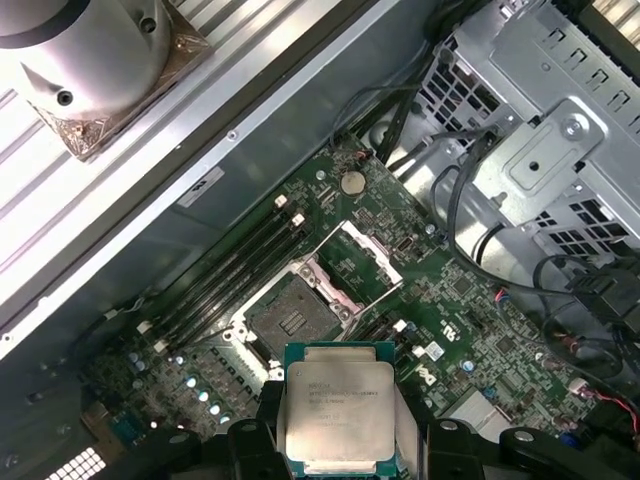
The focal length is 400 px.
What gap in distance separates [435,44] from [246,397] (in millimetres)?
305

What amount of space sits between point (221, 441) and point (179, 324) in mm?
229

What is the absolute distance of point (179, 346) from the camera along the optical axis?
12.59 inches

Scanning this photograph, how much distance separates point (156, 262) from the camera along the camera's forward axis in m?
0.274

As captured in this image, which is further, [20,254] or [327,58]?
[20,254]

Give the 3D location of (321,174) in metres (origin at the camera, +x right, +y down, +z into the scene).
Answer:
(0.003, -0.058, 0.331)

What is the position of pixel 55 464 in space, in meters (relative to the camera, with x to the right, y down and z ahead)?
(-0.168, 0.141, 0.251)

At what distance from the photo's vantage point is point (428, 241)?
1.074 feet

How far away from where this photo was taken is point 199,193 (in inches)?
8.89

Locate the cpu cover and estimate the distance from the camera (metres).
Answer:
(364, 261), 0.327 metres

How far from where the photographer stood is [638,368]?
24.4 centimetres

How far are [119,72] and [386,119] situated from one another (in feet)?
0.741

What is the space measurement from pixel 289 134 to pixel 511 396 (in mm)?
268

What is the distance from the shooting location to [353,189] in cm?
32.5

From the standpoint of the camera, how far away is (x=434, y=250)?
327 mm

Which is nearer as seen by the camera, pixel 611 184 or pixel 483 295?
pixel 611 184

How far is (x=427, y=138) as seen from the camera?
342 mm
